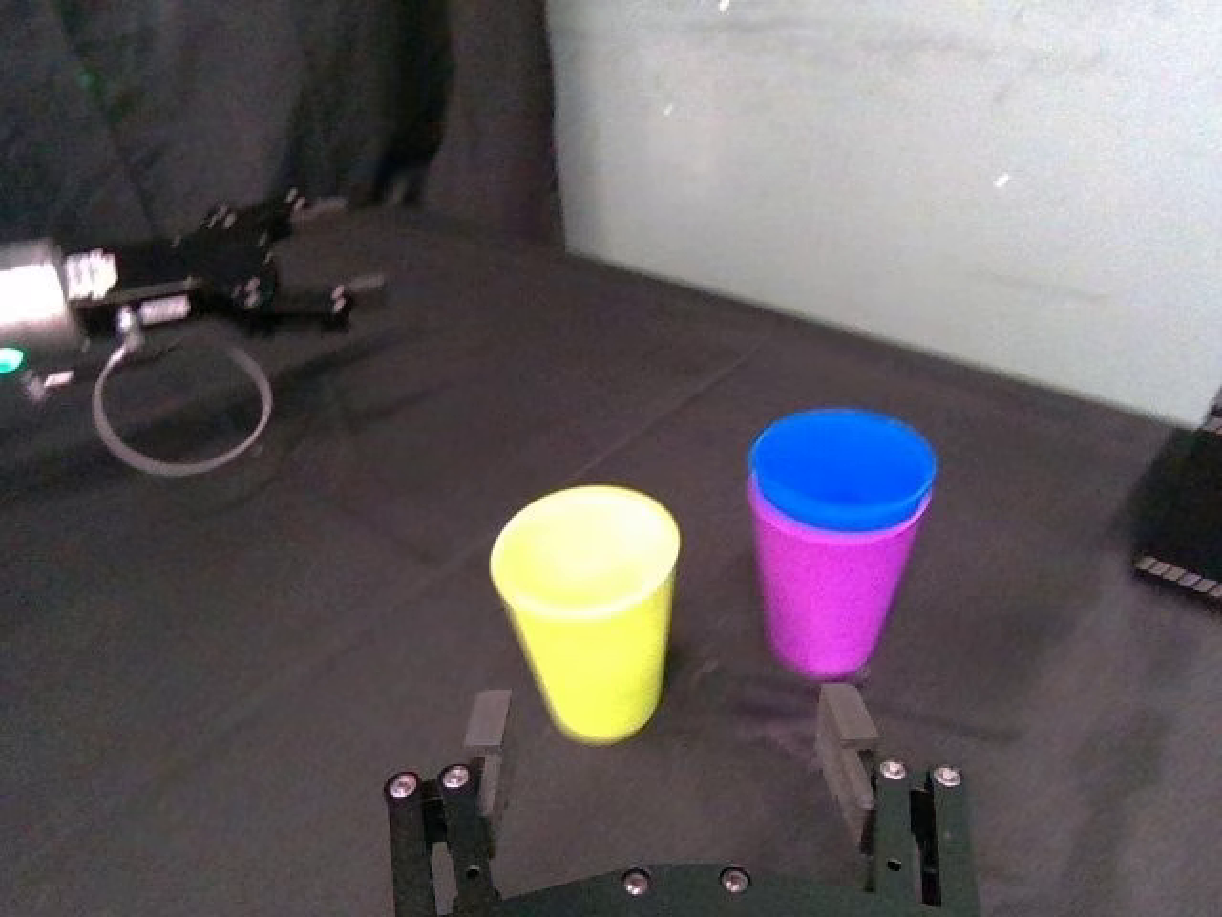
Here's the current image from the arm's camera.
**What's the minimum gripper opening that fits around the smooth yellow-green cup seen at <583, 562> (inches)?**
2.3 in

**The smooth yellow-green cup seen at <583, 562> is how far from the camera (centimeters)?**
29.1 cm

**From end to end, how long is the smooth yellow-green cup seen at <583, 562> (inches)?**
3.9 in

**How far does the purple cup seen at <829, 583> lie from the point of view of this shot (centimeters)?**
26.7 cm

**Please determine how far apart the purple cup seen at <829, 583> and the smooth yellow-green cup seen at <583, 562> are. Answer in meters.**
0.092 m

